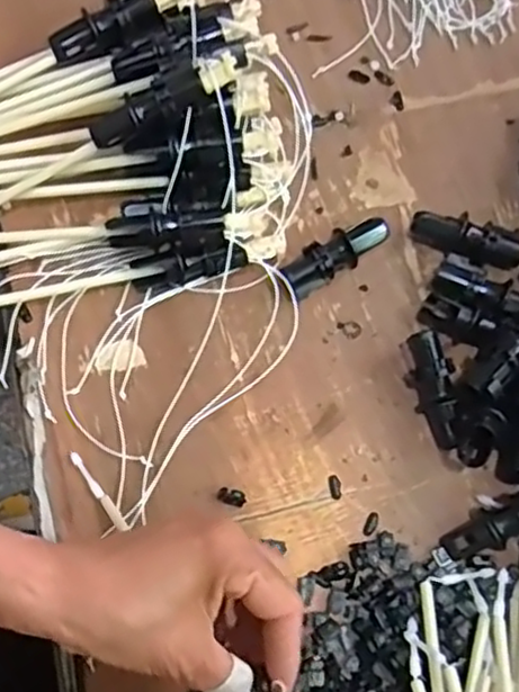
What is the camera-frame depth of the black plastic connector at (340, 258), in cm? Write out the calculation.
Edges: (287, 282), (386, 222)
Actual size across the line of sight ~ 6.8 cm
Size in the image = sqrt((386 - 287)**2 + (282 - 222)**2) = 116 px
Focal length ~ 740 px
Depth = focal length * actual size / size in the image = 740 * 6.8 / 116 = 43.4 cm
